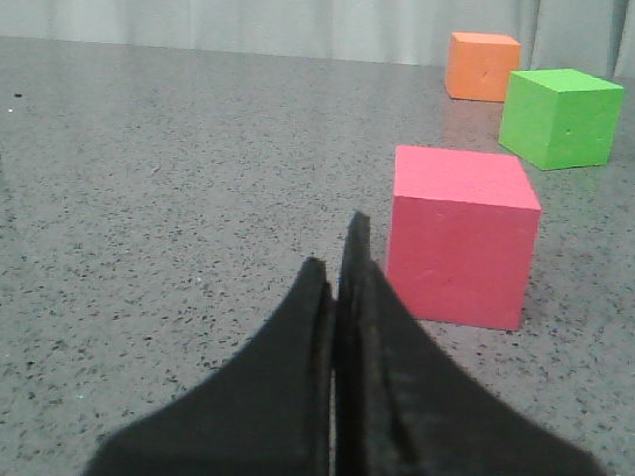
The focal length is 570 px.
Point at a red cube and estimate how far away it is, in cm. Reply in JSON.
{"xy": [465, 207], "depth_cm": 23.4}
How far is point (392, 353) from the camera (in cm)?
8.1
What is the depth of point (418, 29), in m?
0.740
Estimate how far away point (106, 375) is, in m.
0.216
